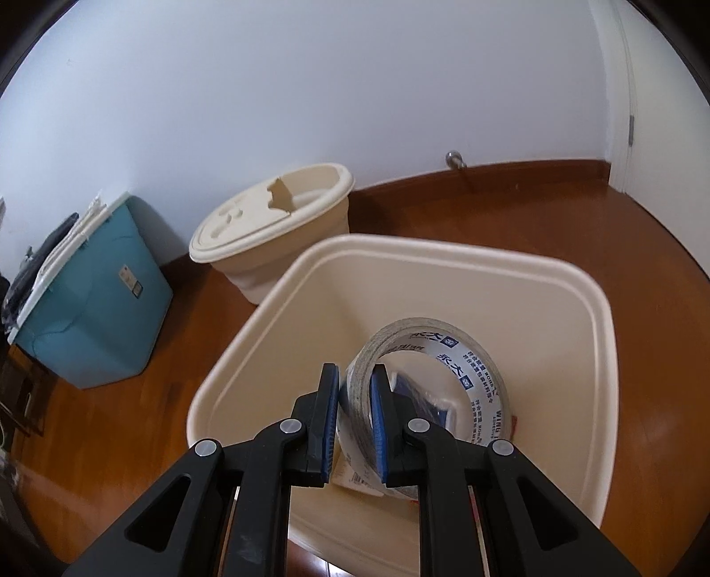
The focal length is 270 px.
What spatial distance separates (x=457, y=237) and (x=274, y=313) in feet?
1.763

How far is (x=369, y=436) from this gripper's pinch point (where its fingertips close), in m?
0.034

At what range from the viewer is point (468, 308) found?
206 mm

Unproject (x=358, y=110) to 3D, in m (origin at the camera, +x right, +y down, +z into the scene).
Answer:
(0.018, -0.491, 0.570)

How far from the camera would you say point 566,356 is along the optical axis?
15.1 cm

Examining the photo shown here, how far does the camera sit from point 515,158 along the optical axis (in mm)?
665

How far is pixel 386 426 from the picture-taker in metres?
0.081

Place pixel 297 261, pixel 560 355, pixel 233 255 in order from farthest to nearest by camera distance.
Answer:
1. pixel 233 255
2. pixel 297 261
3. pixel 560 355

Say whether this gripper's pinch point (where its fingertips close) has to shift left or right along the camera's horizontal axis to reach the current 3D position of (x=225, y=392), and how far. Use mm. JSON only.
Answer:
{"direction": "left", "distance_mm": 86}

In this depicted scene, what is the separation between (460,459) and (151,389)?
2.410 ft

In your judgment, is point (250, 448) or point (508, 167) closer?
point (250, 448)

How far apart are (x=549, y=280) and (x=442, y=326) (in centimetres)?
9.3

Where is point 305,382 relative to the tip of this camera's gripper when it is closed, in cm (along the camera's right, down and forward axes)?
(-4.1, 3.1, 10.0)

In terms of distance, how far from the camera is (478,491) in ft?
0.205

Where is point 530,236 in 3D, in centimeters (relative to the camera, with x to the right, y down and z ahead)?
(43.2, -16.4, 54.8)

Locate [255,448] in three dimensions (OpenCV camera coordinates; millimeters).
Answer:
(-27, 41, 68)

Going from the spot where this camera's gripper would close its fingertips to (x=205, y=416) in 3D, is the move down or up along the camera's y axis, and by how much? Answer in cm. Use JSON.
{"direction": "down", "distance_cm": 3.6}

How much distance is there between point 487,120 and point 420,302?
71.5 cm

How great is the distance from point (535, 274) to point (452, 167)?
66.2 centimetres

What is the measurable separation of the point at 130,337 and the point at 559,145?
4.741 ft

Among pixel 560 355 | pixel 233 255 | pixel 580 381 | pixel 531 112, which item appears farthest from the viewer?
pixel 531 112

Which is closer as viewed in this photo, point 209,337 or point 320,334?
point 320,334

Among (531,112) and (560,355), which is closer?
(560,355)

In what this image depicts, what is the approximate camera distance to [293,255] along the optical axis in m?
0.504

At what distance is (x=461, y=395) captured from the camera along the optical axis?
0.147 m

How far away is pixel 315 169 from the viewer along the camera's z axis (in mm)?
615

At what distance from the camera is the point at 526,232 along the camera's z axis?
1.843 feet
